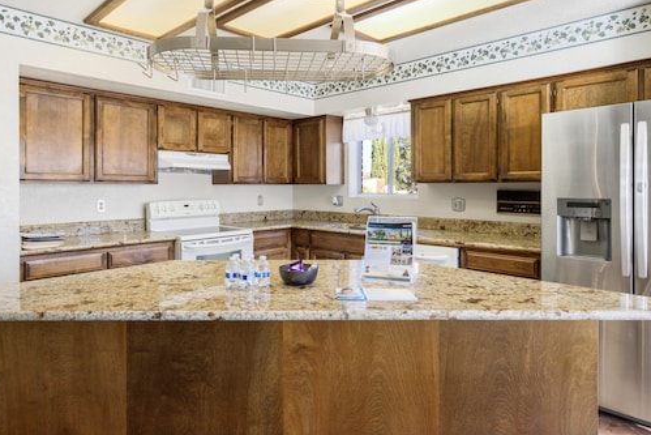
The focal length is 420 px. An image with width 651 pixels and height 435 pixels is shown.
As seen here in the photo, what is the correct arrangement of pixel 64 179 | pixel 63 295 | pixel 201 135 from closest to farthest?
pixel 63 295 < pixel 64 179 < pixel 201 135

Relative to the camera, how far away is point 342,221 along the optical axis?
191 inches

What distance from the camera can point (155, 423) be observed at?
60.3 inches

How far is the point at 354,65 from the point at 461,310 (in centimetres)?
104

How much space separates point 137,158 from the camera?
349 cm

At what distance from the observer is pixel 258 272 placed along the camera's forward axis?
1.64 metres

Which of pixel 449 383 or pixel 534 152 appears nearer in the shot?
pixel 449 383

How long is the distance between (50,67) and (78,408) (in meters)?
2.35

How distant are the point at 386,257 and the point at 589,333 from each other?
75 cm

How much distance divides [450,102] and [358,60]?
220cm

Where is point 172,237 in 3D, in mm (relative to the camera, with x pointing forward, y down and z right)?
(3507, 166, -1317)

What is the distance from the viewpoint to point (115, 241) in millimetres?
3151

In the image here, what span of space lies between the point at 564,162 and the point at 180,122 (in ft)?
10.2

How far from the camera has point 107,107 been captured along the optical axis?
10.8ft

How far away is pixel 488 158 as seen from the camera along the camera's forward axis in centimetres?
341

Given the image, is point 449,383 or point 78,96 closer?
point 449,383

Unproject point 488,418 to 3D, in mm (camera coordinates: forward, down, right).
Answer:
(1573, 714, 577)

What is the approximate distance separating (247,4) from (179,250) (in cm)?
204

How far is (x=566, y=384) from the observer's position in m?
1.59

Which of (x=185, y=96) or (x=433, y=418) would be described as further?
(x=185, y=96)

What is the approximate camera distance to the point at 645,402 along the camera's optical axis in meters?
2.48

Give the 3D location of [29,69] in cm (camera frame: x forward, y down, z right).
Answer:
(272, -103, -207)

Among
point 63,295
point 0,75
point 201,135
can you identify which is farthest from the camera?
point 201,135
